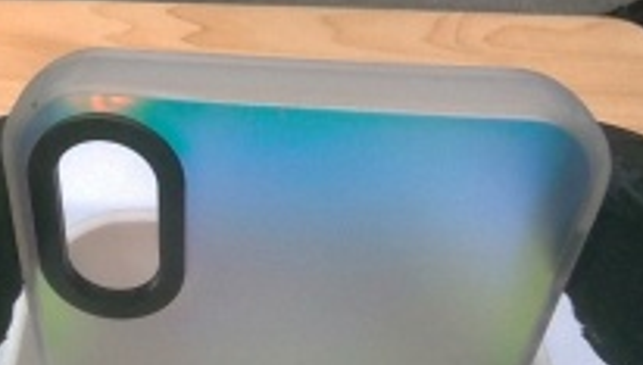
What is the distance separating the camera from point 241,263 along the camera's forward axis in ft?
0.256

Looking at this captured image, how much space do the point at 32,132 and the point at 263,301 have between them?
3.3 centimetres

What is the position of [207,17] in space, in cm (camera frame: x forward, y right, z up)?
(34.1, -5.9, 8.6)

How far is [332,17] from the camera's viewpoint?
0.349 m

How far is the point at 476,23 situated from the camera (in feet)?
1.166

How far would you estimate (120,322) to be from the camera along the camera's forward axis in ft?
0.266

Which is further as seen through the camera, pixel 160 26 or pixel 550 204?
pixel 160 26

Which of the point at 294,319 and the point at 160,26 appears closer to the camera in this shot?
the point at 294,319

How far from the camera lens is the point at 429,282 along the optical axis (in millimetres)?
82

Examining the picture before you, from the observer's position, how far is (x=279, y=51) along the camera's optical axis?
1.085 feet

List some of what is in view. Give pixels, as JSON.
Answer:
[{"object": "see-through phone case", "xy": [307, 279]}]

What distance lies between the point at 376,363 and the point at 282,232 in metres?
0.023

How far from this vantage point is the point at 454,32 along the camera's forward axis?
1.147 ft

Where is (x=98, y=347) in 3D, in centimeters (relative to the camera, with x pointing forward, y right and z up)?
(8.3, -2.8, -2.1)

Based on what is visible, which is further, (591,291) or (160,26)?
(160,26)

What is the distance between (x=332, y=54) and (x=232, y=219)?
0.267m

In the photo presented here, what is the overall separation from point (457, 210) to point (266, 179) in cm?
2.1

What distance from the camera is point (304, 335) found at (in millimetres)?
85
